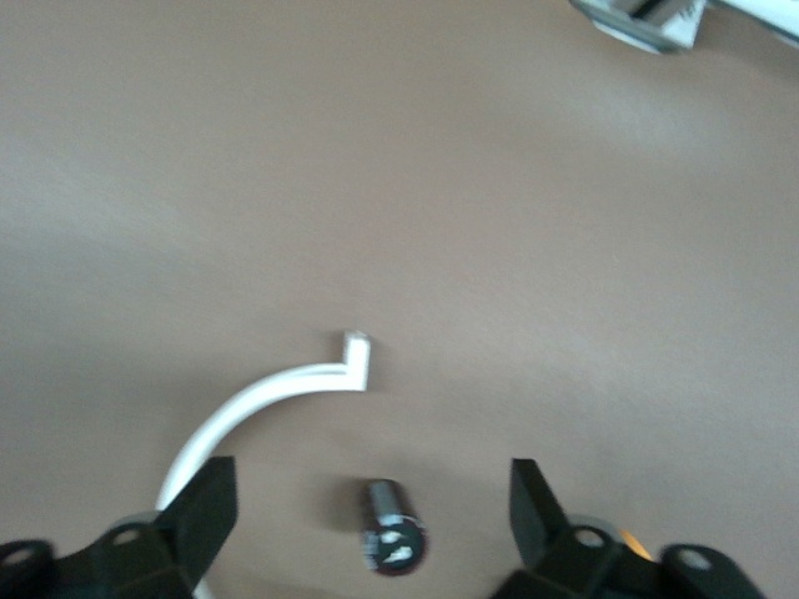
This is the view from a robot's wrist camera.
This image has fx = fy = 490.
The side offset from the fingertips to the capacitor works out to 0.7 centimetres right.
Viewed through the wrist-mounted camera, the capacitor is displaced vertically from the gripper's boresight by 4.2 centimetres down.
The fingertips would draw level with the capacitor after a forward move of 4.4 centimetres.
